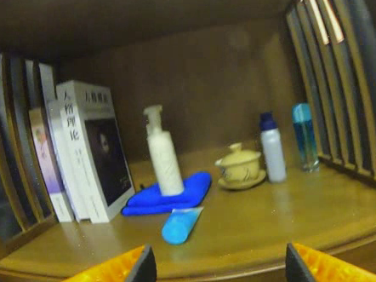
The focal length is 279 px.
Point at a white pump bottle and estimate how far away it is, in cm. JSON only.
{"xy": [164, 154], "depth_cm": 47.0}
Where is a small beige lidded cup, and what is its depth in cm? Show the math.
Location: (240, 164)
Edge pixels: (219, 171), (262, 161)
Size in pixels = √((262 - 219)² + (171 - 161)²) = 44 px
Actual size ≈ 7.6 cm
Distance from the camera = focal length · actual size / size in pixels = 279 · 7.6 / 44 = 48.2 cm
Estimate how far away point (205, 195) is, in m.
0.464
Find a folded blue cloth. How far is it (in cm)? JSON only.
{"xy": [161, 203], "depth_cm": 43.2}
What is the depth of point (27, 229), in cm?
34.4
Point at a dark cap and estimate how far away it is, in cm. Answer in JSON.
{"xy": [268, 122], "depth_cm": 46.4}
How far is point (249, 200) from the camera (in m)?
0.411
